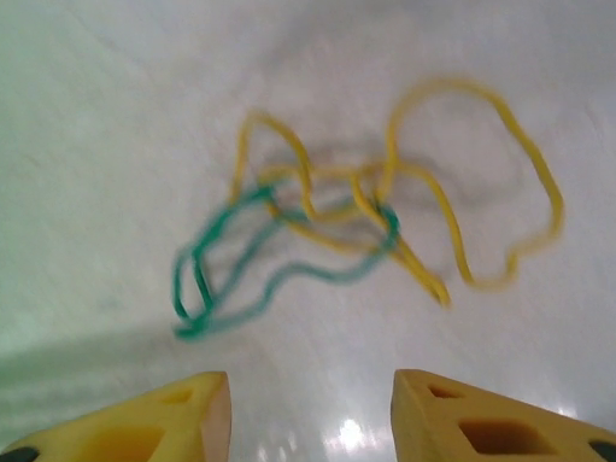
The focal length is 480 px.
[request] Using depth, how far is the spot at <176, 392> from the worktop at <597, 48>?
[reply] ~13.3 centimeters
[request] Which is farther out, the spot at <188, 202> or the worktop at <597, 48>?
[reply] the spot at <188, 202>
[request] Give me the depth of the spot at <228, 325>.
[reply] ~17.5 centimeters
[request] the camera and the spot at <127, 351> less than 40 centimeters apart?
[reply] yes
